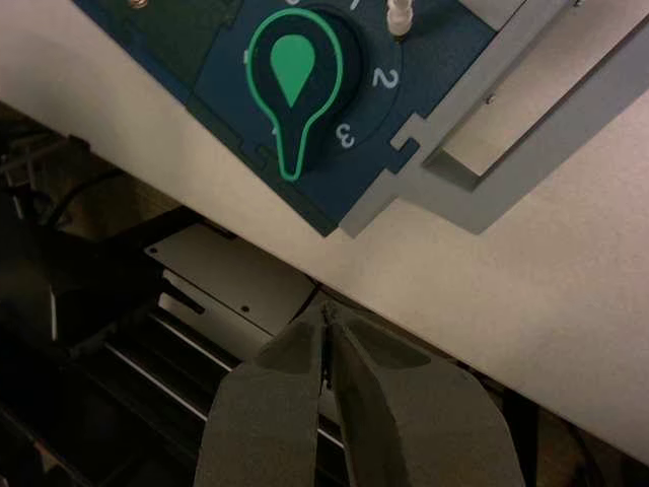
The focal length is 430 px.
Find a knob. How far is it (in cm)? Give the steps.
Position in the image: (302, 50)
Endpoints: (257, 106), (359, 68)
Span in pixels = sqrt((359 - 257)^2 + (106 - 68)^2) = 109 px
Actual span: about 4.2 cm
Distance from the camera = focal length * actual span / span in pixels = 430 * 4.2 / 109 = 16.6 cm
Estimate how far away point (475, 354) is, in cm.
28.6
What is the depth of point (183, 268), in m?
0.521
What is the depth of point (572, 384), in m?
0.262
